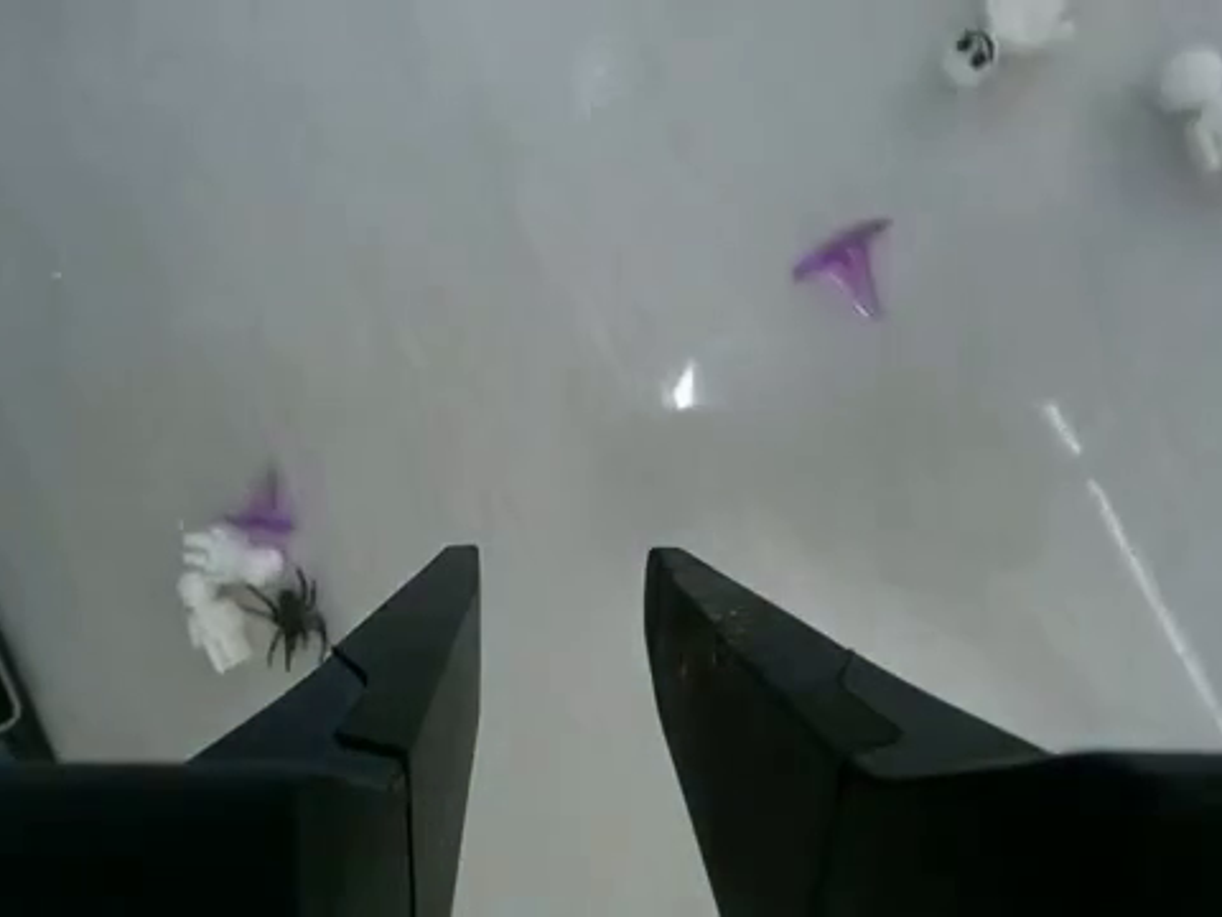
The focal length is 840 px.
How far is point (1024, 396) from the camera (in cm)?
19.4
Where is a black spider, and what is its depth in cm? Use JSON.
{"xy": [291, 612], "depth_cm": 27.4}
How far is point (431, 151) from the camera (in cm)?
24.2
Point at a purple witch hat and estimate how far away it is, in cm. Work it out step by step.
Location: (841, 258)
Endpoints: (801, 262), (872, 268)
Size in the image = sqrt((872 - 801)^2 + (268 - 262)^2) = 71 px
Physical size: about 1.7 cm
Depth = focal length * physical size / size in the image = 840 * 1.7 / 71 = 20.1 cm
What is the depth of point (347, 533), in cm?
26.4
